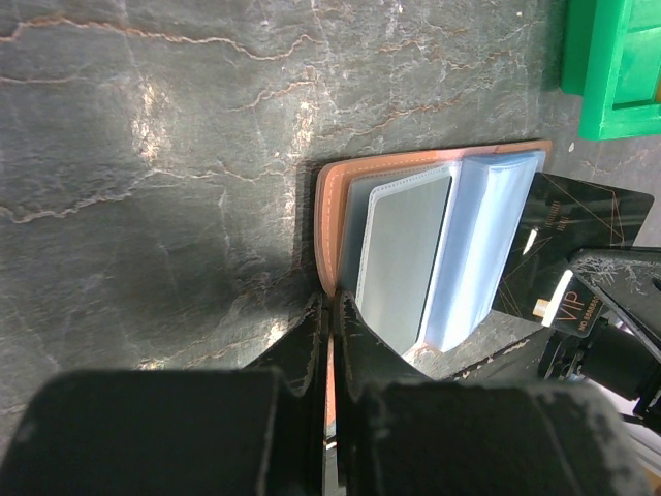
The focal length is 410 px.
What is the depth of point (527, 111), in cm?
19.7
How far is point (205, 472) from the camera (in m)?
0.030
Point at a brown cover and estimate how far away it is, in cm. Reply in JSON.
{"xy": [336, 176], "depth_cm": 12.8}
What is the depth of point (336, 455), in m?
0.061
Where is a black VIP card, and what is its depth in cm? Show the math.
Location: (570, 214)
Edges: (549, 326), (595, 184)
Apparent size = √((595 − 549)² + (326 − 184)²) = 149 px
Physical size ≈ 7.8 cm
Depth = focal length × physical size ÷ apparent size = 410 × 7.8 ÷ 149 = 21.5 cm
